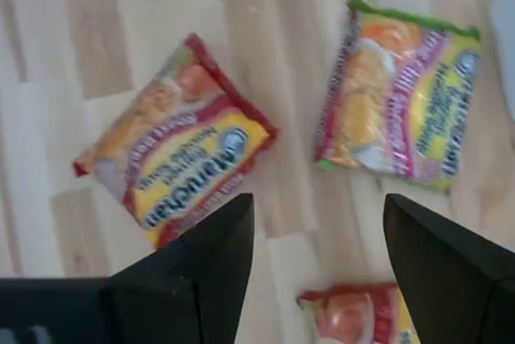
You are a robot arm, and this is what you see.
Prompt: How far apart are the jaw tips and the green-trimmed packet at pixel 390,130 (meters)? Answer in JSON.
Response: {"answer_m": 0.174}

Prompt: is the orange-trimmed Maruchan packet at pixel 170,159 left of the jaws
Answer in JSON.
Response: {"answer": true}

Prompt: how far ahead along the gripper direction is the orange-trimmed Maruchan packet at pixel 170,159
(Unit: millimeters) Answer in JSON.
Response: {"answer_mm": 145}

